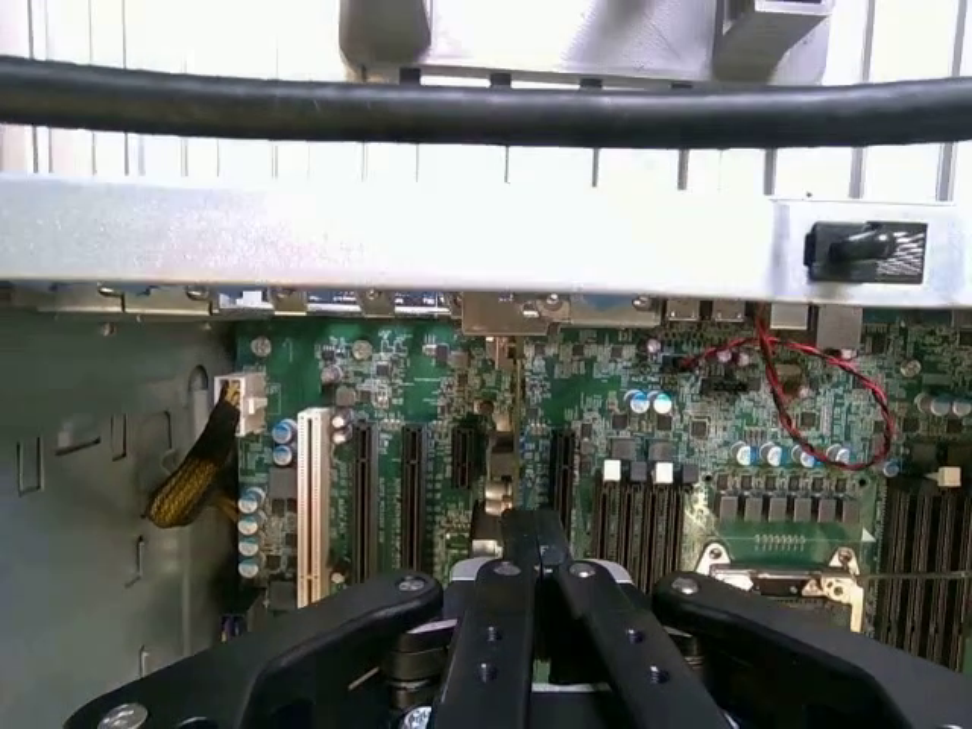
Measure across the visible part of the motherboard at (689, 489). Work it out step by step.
True size ≈ 30.0 cm
Edge pixels: (240, 489), (962, 489)
Size in the image = 962 − 240 = 722 px
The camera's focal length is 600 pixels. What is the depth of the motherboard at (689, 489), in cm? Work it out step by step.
Distance = focal length × true size ÷ size in the image = 600 × 30.0 ÷ 722 = 24.9 cm
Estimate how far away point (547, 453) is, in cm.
25.0
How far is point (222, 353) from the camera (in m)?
0.25
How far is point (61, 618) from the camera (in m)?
0.16
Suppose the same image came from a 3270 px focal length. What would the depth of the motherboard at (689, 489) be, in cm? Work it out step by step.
Distance = focal length × true size ÷ size in the image = 3270 × 30.0 ÷ 722 = 135.9 cm
